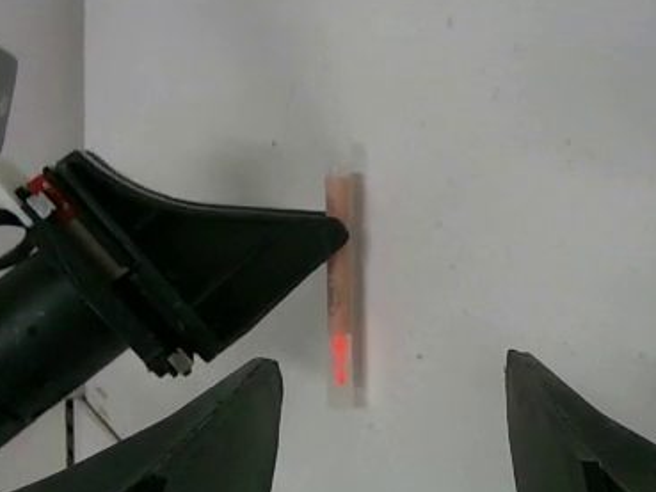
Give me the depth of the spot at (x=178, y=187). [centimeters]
around 51.4 centimeters

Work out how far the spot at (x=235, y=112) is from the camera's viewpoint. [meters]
around 0.441 meters

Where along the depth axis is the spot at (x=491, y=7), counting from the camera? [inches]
around 10.7 inches

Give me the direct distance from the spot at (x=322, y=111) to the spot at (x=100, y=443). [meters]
around 0.477 meters

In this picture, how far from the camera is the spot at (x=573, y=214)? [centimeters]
around 24.6 centimeters

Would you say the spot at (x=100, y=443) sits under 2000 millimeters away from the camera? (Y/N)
Y

